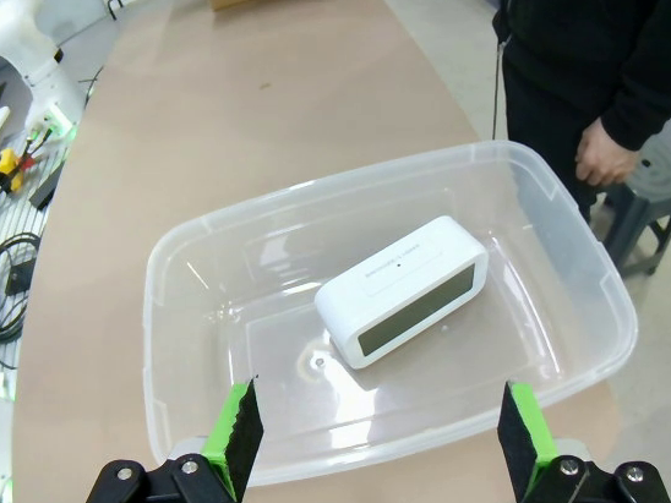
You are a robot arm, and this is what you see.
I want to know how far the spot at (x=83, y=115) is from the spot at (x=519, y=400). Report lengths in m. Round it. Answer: 0.85 m
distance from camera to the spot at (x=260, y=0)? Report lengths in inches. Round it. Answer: 33 in
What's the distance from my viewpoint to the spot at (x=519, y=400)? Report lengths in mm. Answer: 112 mm
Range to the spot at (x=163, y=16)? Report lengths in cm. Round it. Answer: 92 cm
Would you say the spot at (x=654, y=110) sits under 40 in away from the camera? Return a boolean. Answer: true
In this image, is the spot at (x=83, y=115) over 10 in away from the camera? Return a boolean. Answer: true
